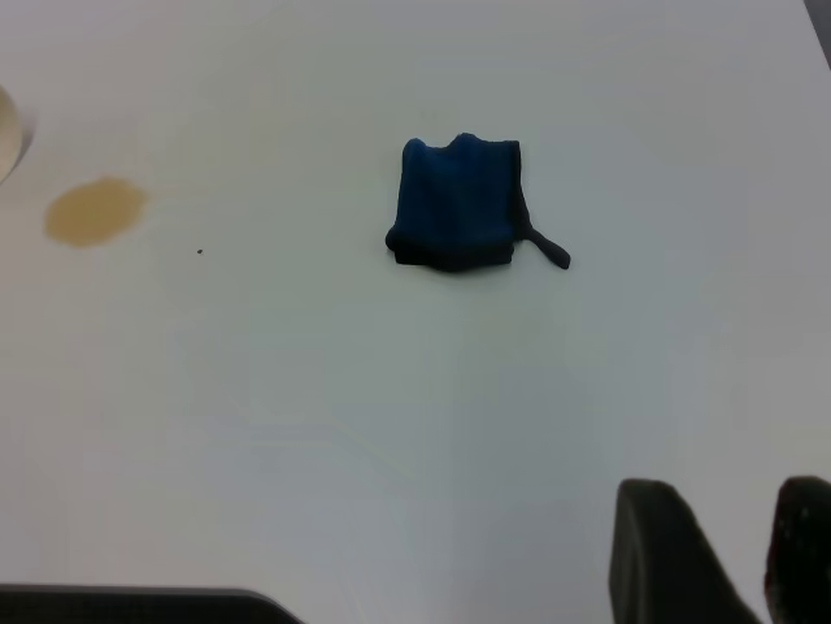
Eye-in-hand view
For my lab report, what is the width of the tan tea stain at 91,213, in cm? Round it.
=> 8
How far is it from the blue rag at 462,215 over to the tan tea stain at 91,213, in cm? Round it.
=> 29
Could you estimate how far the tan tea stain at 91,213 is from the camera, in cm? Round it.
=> 61
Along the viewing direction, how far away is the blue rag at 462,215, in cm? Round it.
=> 59
